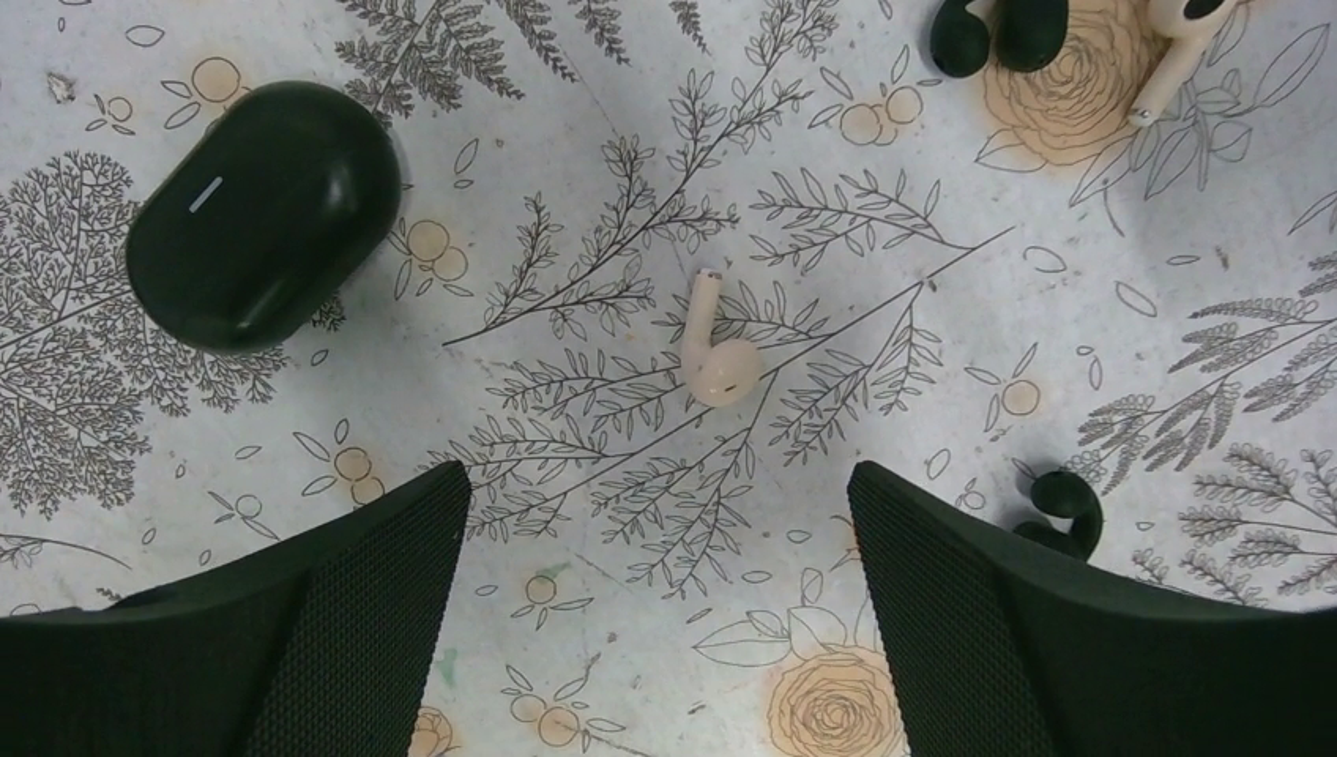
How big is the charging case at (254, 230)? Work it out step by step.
Physical span ≈ 6.5 cm
Edge pixels: (164, 330), (365, 108)
Apparent span = √((365 − 164)² + (330 − 108)²) = 299 px
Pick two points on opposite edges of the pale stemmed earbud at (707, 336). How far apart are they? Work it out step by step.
Physical span ≈ 2.7 cm
Edge pixels: (689, 301), (738, 398)
Apparent span = √((738 − 689)² + (398 − 301)²) = 109 px
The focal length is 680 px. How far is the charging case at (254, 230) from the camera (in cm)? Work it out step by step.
Distance from the camera = focal length × physical span / apparent span = 680 × 6.5 / 299 = 14.8 cm
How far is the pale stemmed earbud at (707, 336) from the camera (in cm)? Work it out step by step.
Distance from the camera = focal length × physical span / apparent span = 680 × 2.7 / 109 = 16.8 cm
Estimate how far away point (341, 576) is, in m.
0.089
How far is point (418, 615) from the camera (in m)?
0.118
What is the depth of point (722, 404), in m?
0.169
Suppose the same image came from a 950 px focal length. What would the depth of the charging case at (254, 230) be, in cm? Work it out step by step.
Distance from the camera = focal length × physical span / apparent span = 950 × 6.5 / 299 = 20.7 cm
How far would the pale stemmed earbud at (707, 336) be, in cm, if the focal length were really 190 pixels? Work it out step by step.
Distance from the camera = focal length × physical span / apparent span = 190 × 2.7 / 109 = 4.7 cm
